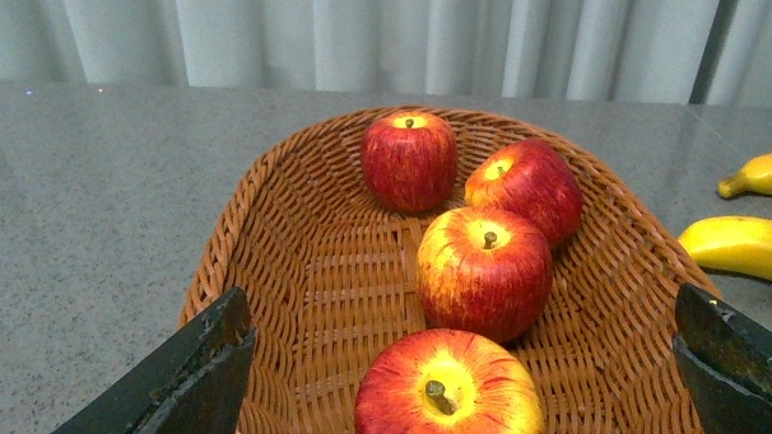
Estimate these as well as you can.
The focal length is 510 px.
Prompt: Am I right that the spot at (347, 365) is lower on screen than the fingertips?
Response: Yes.

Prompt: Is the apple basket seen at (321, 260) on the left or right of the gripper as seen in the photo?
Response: That's left.

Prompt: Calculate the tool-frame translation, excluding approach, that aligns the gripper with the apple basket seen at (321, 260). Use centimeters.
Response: To center the apple basket seen at (321, 260) on the tool axis, the gripper moves 6.5 cm left and 14.1 cm down.

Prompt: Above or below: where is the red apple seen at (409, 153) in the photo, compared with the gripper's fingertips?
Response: The red apple seen at (409, 153) appears above the gripper's fingertips in the photo.

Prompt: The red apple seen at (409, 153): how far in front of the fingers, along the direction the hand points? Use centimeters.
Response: 22.8 cm or so.

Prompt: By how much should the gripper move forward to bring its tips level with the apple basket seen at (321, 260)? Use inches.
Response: The apple basket seen at (321, 260) is 7.4 in ahead.

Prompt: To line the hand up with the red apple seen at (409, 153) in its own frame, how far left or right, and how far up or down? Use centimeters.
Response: The sideways and vertical offset from the gripper's axis to the red apple seen at (409, 153) is 0.7 cm left and 8.2 cm down.

